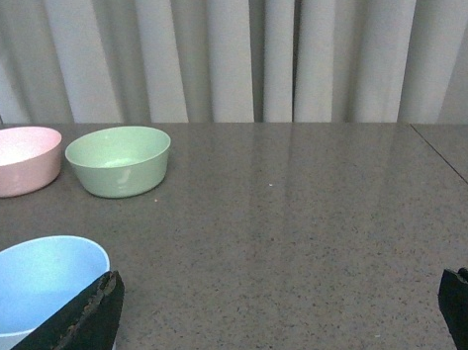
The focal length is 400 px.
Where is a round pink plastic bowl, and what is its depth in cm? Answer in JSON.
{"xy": [22, 166], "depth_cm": 41.5}
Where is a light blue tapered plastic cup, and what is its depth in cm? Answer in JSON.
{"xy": [26, 282], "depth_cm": 23.7}
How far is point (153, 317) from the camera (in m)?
0.284
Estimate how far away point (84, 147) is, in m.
0.467
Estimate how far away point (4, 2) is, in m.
0.564
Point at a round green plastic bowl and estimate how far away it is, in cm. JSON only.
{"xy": [112, 171], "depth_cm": 39.8}
